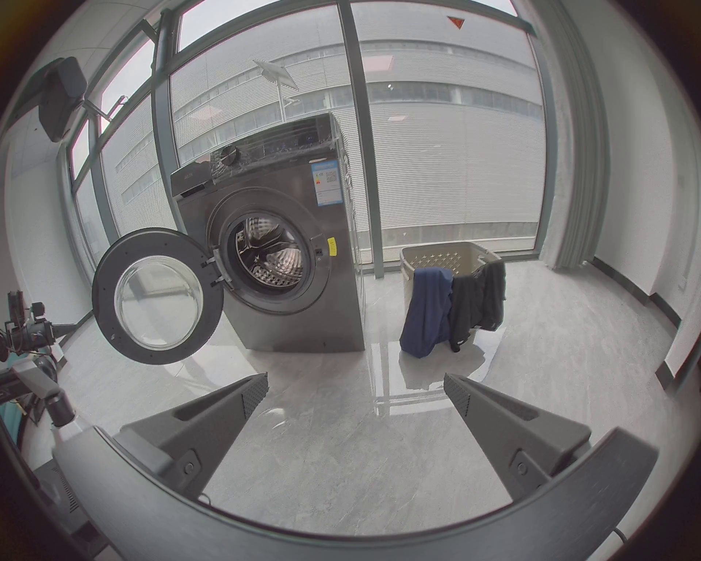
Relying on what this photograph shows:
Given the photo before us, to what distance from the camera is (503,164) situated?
3.274ft

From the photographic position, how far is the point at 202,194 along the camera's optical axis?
0.473m

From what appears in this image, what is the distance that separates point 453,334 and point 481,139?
50.54 inches

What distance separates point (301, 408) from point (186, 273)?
1.963 ft

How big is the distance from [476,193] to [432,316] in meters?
1.087

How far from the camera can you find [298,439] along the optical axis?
488 millimetres

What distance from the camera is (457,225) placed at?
4.121 ft

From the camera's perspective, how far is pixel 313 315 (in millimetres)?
680

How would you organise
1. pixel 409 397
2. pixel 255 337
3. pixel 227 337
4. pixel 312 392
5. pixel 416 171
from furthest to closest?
pixel 416 171 → pixel 227 337 → pixel 255 337 → pixel 312 392 → pixel 409 397

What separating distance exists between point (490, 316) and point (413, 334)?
31.2 centimetres

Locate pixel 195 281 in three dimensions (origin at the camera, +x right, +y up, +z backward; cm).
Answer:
(-51.9, -0.5, -52.6)

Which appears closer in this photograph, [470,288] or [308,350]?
[470,288]

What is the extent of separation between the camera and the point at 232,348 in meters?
0.878

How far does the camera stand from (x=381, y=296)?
113.2cm

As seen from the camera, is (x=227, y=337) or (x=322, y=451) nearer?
(x=322, y=451)

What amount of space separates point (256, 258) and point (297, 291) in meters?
0.214

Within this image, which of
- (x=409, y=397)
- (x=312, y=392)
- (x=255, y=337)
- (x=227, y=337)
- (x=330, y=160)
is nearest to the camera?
(x=330, y=160)

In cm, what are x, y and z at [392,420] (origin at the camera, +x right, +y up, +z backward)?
(13.2, -44.7, -51.4)

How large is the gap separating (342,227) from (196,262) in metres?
0.494

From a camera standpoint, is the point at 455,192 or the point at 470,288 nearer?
the point at 470,288

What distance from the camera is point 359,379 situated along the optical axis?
67.1 cm

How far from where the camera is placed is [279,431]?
0.510 metres

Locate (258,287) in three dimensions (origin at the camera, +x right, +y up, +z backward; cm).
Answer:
(-35.4, -2.7, -68.6)
